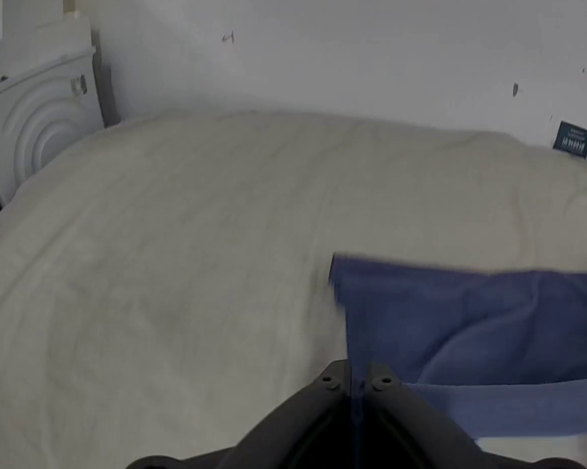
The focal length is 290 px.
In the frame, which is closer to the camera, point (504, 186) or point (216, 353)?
point (216, 353)

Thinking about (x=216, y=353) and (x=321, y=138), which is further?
(x=321, y=138)

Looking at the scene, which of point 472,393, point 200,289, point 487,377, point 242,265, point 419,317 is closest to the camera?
point 472,393

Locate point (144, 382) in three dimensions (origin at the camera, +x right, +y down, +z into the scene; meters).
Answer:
(-0.144, 0.131, 0.222)

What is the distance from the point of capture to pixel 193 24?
2.713ft

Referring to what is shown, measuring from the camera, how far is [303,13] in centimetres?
73.2

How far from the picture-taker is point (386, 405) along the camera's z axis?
2.85 inches

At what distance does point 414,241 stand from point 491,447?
25.7 cm

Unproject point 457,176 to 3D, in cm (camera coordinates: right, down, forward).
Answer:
(31.3, -11.6, 48.4)

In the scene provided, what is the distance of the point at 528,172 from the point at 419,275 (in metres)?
0.51

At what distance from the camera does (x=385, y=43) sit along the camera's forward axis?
723mm

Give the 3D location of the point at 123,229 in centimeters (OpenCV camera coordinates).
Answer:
(-26.7, -0.8, 40.2)

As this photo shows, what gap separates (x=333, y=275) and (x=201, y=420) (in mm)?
191

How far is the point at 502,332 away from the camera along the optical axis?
209 millimetres

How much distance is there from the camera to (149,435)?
0.18m

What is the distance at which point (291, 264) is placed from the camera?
0.33 m

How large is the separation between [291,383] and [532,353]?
0.754 ft

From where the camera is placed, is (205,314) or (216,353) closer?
(216,353)

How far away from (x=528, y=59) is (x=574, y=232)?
67.5cm

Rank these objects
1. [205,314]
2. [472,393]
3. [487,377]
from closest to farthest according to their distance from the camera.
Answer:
1. [472,393]
2. [487,377]
3. [205,314]

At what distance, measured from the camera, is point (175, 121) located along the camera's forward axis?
0.85 meters

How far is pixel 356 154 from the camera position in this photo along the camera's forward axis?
22.45 inches

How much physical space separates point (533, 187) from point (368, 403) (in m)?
0.62
